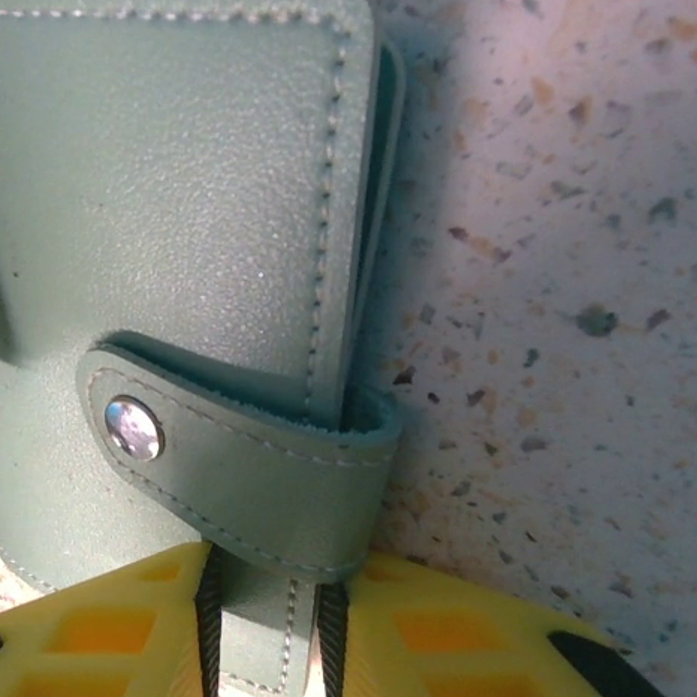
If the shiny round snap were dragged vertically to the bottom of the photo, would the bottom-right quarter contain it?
no
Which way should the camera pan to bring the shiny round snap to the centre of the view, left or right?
left
